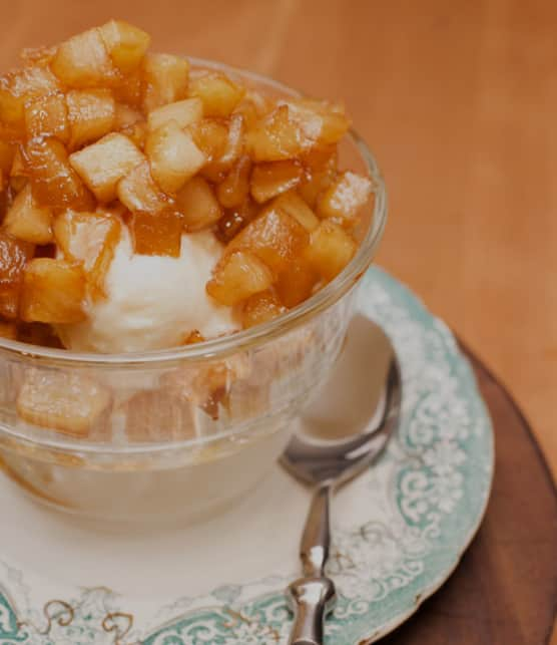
**Give me the depth of the scoop of ice cream at pixel [152, 300]. [inches]**
13.1

**Give me the depth of the golden brown apple cube at pixel [62, 401]. [inches]**
12.7

**Give me the depth of the spot at pixel [182, 249]. [inches]**
13.3

**Give me the depth of the spot at pixel [81, 120]. [inches]**
13.2

**Give me the depth of the spot at pixel [62, 341]. [inches]**
13.2

**Give me the depth of the spot at pixel [512, 423]. [inches]**
16.3

**How far is it from the scoop of ice cream at pixel [152, 300] over to the golden brown apple cube at pixel [62, 401]? [inches]**
1.2

